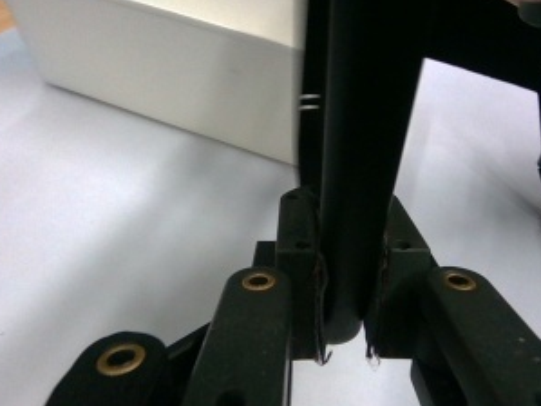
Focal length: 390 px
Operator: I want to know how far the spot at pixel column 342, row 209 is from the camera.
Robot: 0.070 m
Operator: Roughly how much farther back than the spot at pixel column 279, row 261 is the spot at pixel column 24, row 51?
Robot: 0.285 m
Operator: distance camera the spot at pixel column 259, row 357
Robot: 0.056 m
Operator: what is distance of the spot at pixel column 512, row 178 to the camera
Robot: 0.301 m
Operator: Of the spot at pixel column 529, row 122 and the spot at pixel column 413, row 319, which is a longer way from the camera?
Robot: the spot at pixel column 529, row 122
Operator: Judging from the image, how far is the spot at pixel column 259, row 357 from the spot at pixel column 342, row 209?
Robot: 0.029 m
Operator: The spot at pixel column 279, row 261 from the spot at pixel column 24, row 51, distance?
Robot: 0.389 m
